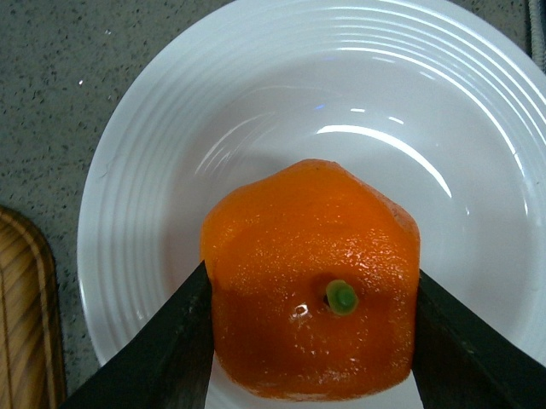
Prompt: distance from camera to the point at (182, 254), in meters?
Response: 0.143

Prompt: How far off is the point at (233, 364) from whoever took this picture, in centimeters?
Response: 8.3

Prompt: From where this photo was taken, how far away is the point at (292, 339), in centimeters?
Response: 8.1

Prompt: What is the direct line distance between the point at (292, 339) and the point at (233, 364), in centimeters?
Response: 1.6

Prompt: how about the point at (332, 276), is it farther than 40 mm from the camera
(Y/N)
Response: Y

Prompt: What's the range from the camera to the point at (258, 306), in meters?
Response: 0.083

